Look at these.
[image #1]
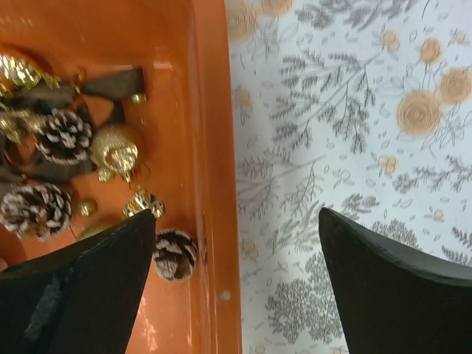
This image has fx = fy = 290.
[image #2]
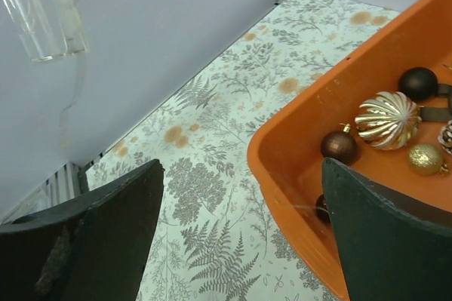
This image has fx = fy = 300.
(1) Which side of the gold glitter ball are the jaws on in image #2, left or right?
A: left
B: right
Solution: A
